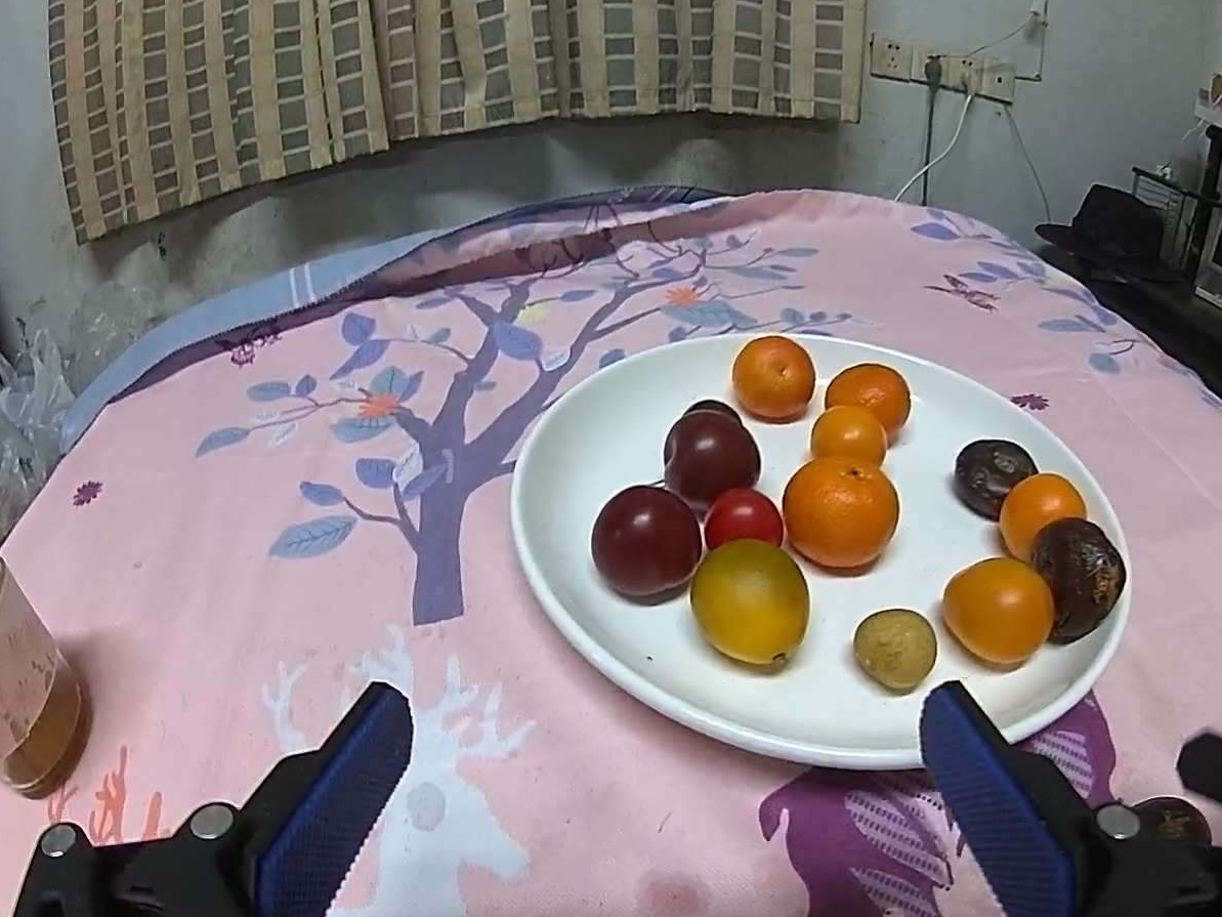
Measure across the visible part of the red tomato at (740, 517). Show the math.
Actual size: about 2.7 cm
Edge pixels: (706, 519), (781, 516)
Apparent size = sqrt((781 - 706)^2 + (519 - 516)^2) = 75 px
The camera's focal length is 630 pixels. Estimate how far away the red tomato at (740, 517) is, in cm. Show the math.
Depth = focal length * actual size / apparent size = 630 * 2.7 / 75 = 22.7 cm
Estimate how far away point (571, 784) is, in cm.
18.1
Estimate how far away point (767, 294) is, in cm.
46.0
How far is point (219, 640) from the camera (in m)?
0.215
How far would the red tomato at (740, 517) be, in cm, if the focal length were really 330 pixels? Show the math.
Depth = focal length * actual size / apparent size = 330 * 2.7 / 75 = 11.9 cm
